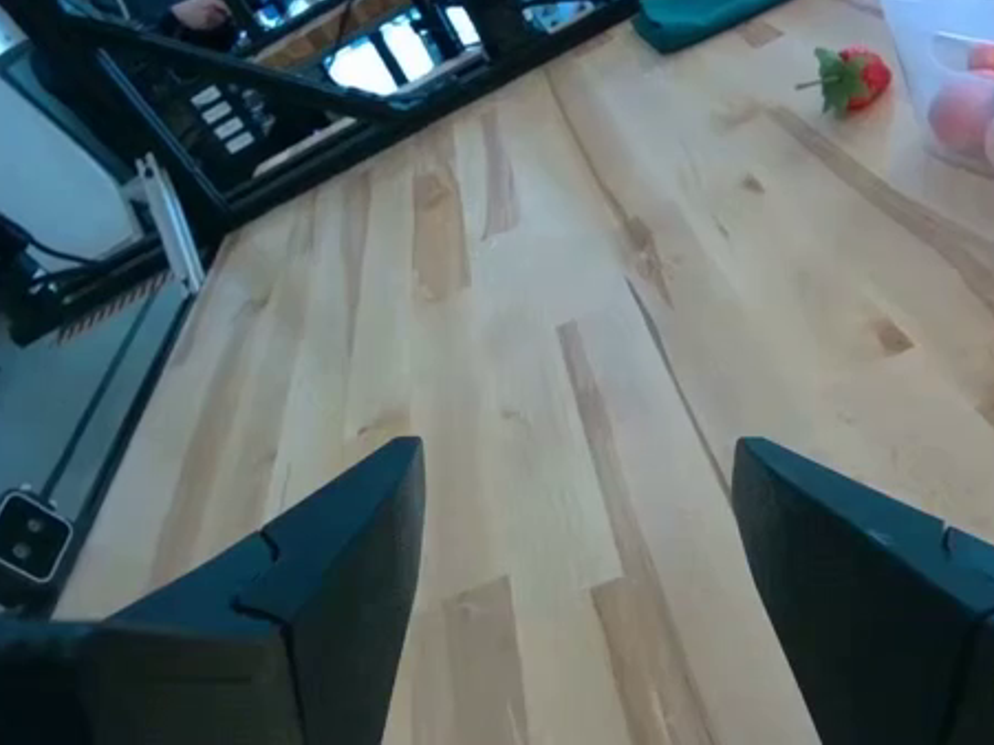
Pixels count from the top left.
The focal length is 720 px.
(1) On which side, left or right, of the fingers is the strawberry located at (854, 73)? Tell me briefly.
Solution: My answer: right.
(2) How far forward until the jaws are level with the strawberry located at (854, 73)? Roughly is fine. Tell me briefly.
Solution: About 0.32 metres.
